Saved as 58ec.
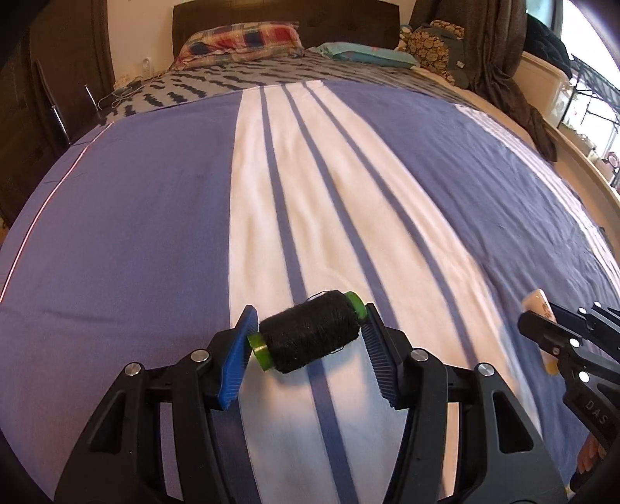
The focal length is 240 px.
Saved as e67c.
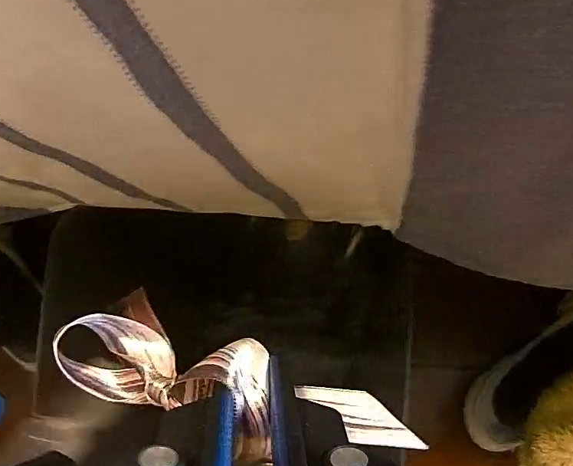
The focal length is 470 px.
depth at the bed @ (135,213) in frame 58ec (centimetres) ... 20
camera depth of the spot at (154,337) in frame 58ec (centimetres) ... 13
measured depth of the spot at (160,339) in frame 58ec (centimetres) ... 13
